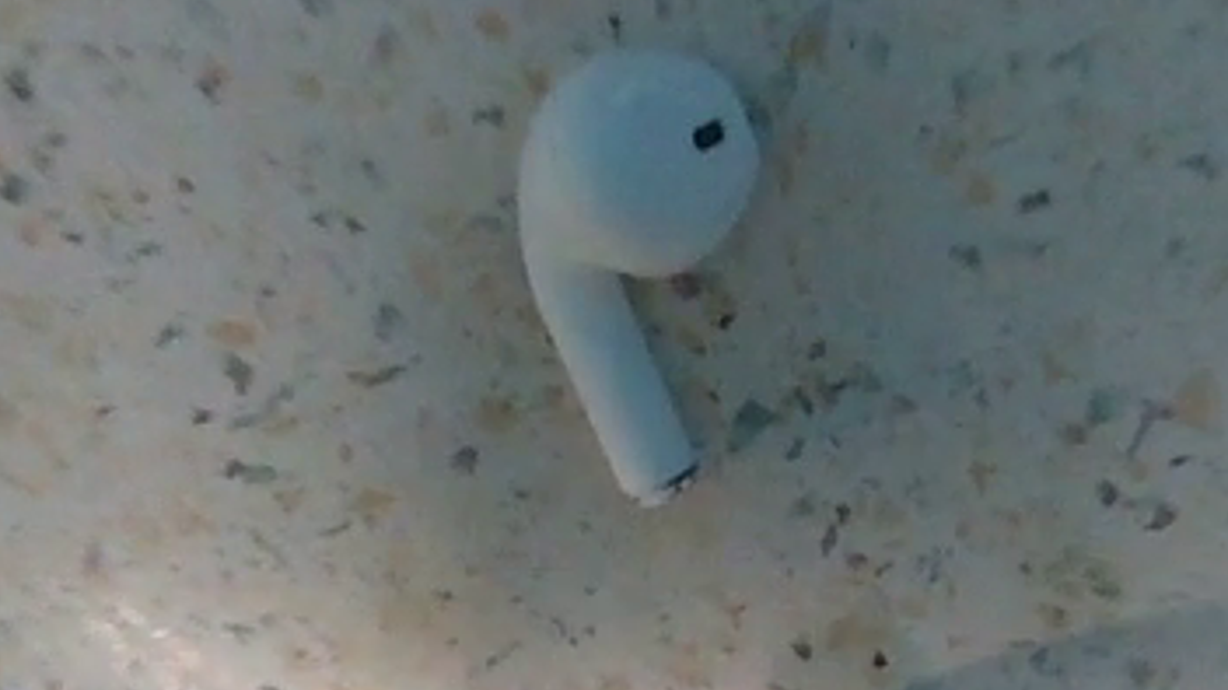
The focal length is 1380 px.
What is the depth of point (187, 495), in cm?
11.1
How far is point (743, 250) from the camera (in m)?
0.10
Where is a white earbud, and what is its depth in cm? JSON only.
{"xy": [641, 155], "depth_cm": 9.2}
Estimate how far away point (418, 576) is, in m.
0.11
